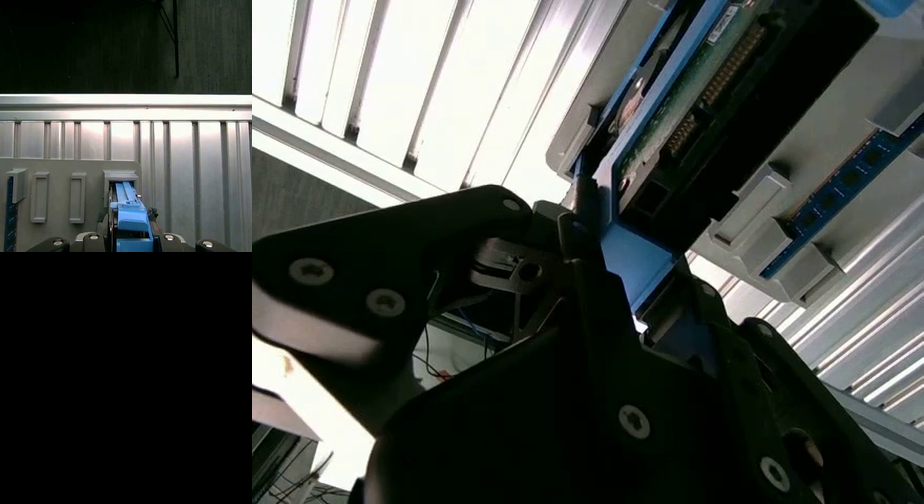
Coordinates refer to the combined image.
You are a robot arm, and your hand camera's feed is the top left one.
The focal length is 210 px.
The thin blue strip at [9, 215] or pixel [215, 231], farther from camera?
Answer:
Pixel [215, 231]
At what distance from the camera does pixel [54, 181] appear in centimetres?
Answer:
25.0 cm
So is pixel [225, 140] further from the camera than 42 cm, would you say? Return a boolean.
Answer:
False
